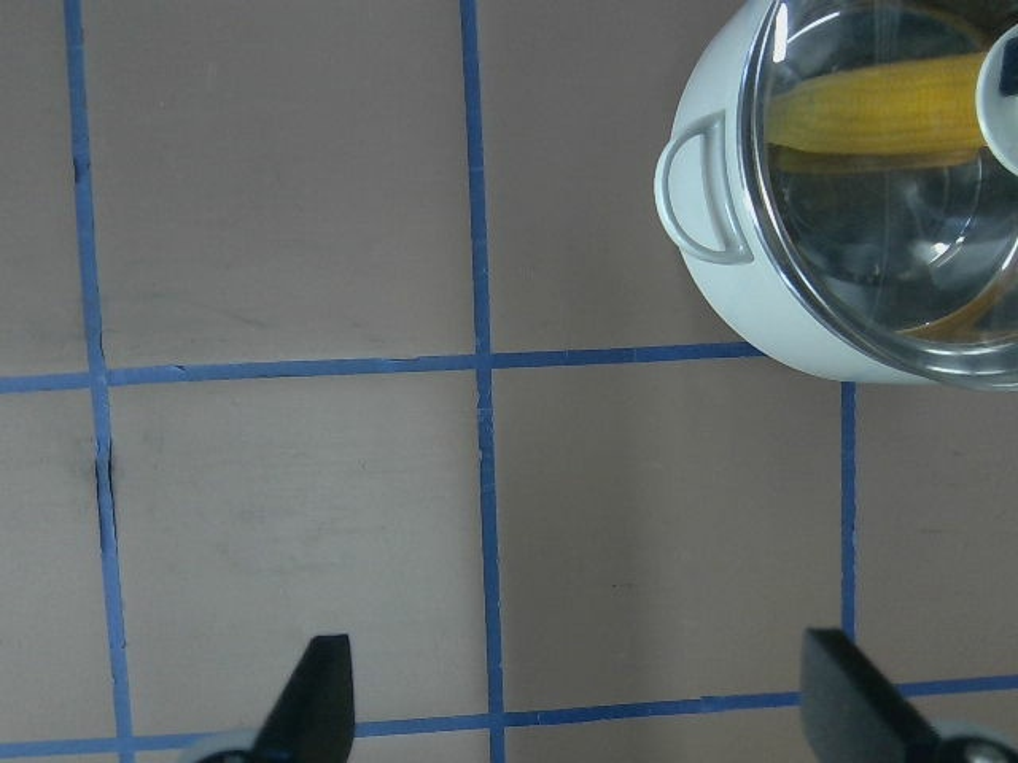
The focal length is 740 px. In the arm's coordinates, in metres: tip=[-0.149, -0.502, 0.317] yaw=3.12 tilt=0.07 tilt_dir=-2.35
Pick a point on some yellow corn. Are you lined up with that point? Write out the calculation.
Yellow corn: pixel (910, 107)
Spot straight below the gripper: (508, 447)
Error right in the image ≈ 0.207 m
Error up in the image ≈ 0.189 m
Image right, in the arm's axes = (cos(yaw), sin(yaw)) = (cos(3.12), sin(3.12)) = (-1.000, 0.022)
Image up, in the arm's axes = (-sin(yaw), cos(yaw)) = (-0.022, -1.000)
Move = error right × image right + error up × image up = 0.207 × (-1.000, 0.022) + 0.189 × (-0.022, -1.000) = (-0.211, -0.184) m
Target = tip + move = (-0.149, -0.502) + (-0.211, -0.184) = (-0.360, -0.686) m
Distance to move = √((-0.211)² + (-0.184)²) = 0.280 m
Lined up (within 0.02 m)? 0.280 ≥ 0.02, so no
